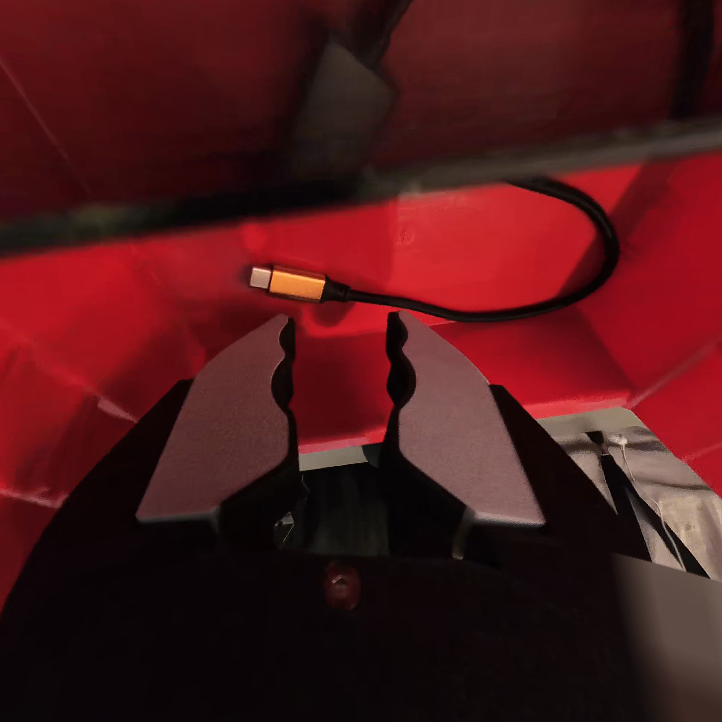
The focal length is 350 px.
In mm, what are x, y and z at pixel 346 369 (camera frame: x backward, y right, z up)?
(-165, -8, -3)

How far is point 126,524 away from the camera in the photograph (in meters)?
0.06

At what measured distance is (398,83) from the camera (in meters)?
0.09

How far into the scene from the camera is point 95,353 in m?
0.09

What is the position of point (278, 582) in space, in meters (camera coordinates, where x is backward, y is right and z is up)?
(-0.051, -0.012, -0.031)

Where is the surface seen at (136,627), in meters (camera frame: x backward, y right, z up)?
(-0.046, -0.029, -0.034)

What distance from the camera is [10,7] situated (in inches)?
2.41

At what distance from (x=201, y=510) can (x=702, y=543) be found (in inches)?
22.08

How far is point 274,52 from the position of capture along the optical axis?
2.97 inches

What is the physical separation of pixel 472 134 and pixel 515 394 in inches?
4.13

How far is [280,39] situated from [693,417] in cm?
18.1

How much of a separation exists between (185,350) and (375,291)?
0.272 ft

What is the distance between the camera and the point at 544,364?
0.542ft

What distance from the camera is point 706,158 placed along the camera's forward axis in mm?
111

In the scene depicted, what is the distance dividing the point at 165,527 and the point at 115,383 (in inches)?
2.30

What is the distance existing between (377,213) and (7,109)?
0.10m

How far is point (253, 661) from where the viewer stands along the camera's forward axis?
0.146 ft

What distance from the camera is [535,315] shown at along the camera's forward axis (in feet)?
0.58
